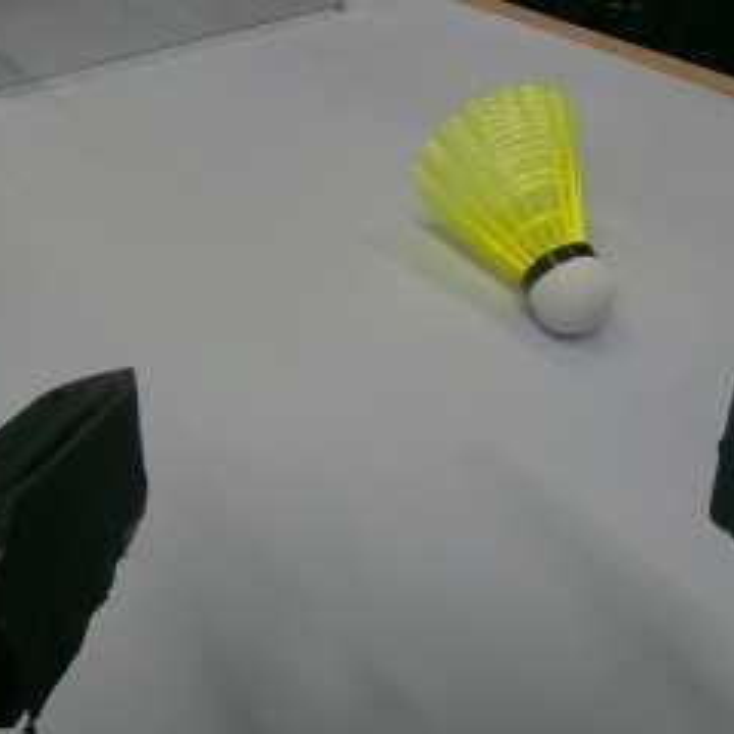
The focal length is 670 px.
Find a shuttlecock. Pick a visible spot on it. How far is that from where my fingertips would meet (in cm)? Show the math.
Where the fingertips would meet: at (412, 405), depth ≈ 11.2 cm
Shuttlecock: at (496, 175), depth ≈ 22.7 cm
Forward = object depth - fingertip depth = 22.7 - 11.2 = 11.5 cm
Right of the fingertips ≈ 3.8 cm
Down from the fingertips ≈ -7.2 cm
Straight-line distance = √(forward² + right² + down²) = √(11.5² + 3.8² + (-7.2)²) = 14.1 cm
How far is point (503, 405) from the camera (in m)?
0.201
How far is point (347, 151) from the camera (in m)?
0.310
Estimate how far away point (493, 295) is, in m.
0.238
